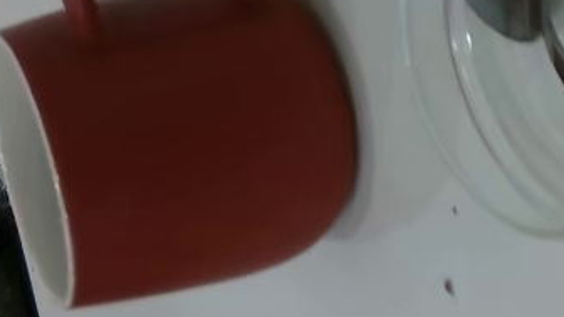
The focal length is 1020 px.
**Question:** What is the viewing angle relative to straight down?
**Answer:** 66 deg

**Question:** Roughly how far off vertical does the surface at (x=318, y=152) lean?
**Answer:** 2 deg

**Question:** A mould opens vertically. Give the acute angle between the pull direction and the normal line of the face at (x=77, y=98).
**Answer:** 89 deg

